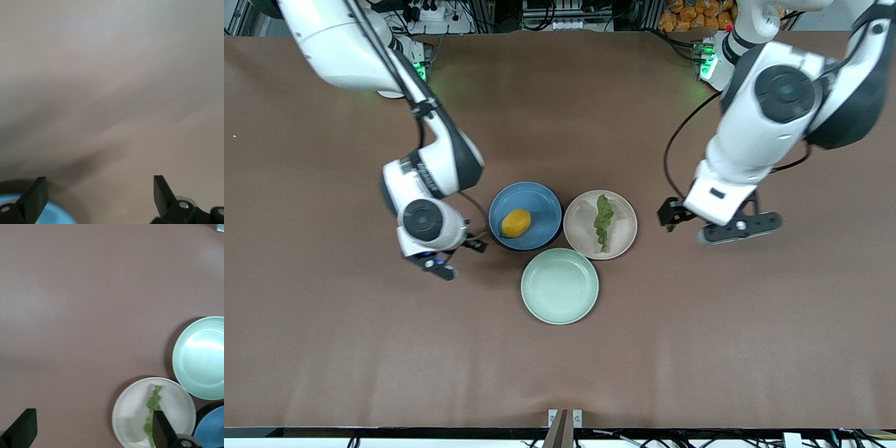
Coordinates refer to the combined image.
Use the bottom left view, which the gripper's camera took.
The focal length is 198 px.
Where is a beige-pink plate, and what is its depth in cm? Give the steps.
Position in the image: (128, 420)
Edge pixels: (115, 436), (188, 393)
Size in pixels = sqrt((188 - 115)**2 + (436 - 393)**2) = 85 px
Physical size ~ 19.6 cm
Depth = focal length * physical size / size in pixels = 198 * 19.6 / 85 = 45.7 cm
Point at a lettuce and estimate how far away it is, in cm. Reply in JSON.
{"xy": [151, 405], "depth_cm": 47.7}
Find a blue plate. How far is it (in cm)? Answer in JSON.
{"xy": [213, 424], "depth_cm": 47.7}
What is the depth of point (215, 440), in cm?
48.3
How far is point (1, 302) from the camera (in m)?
0.46
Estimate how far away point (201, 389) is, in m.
0.47
